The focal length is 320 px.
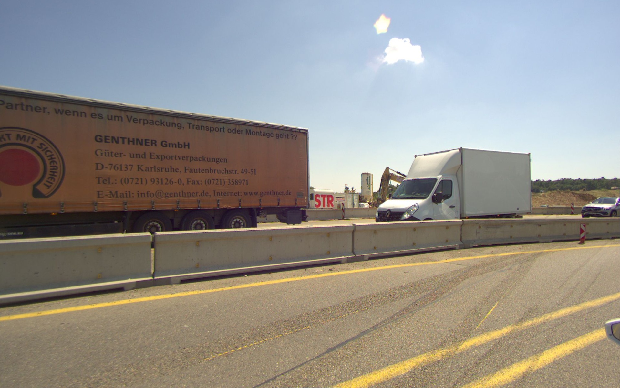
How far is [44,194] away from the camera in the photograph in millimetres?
7873

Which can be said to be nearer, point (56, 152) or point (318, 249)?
point (318, 249)

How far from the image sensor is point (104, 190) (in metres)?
8.60

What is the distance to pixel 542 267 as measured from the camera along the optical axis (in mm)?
6666

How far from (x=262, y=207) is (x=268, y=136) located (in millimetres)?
2528

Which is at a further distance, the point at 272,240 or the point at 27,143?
the point at 27,143

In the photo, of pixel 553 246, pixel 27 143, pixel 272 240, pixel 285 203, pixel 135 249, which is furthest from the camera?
pixel 285 203

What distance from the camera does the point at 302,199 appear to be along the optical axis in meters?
12.4

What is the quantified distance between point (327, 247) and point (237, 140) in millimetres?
5751

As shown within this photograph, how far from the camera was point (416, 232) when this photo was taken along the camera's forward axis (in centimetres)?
832

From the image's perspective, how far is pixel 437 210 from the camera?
34.7ft

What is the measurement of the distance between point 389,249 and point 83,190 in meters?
8.05

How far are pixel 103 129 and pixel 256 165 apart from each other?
459 centimetres

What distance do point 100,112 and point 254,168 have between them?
469 centimetres

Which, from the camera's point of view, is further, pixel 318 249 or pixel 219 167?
pixel 219 167

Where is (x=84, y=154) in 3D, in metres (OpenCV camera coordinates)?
(-6.03, -1.07, 8.41)

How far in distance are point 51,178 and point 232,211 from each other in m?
5.08

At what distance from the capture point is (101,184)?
856 cm

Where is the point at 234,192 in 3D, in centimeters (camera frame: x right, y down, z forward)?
(-265, -12, 1076)

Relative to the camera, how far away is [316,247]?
664 centimetres

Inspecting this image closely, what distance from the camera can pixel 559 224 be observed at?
1158cm

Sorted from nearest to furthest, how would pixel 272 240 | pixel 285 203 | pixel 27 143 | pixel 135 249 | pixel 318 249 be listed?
pixel 135 249
pixel 272 240
pixel 318 249
pixel 27 143
pixel 285 203

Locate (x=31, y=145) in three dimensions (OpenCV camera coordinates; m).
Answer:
(-6.85, -1.19, 7.77)
